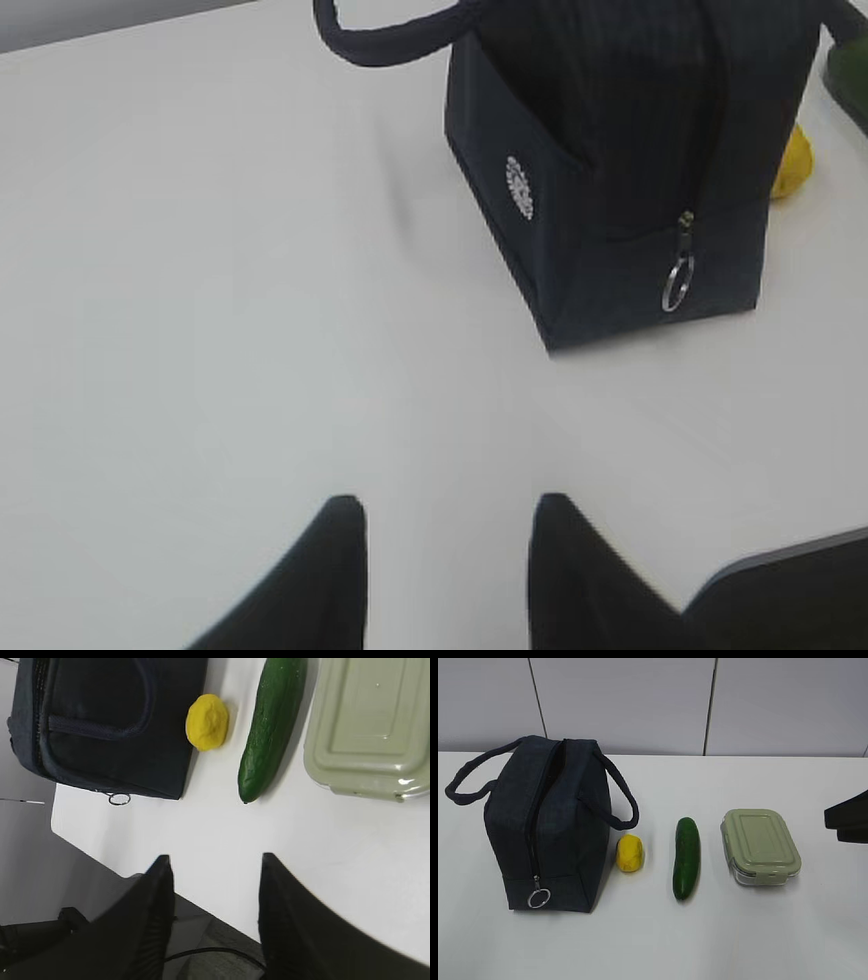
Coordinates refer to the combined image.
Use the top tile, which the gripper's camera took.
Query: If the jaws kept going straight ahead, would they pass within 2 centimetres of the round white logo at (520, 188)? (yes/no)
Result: No
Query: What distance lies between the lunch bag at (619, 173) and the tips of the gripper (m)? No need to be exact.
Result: Around 0.25 metres to the lunch bag at (619, 173).
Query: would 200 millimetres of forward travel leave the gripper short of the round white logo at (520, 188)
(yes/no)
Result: Yes
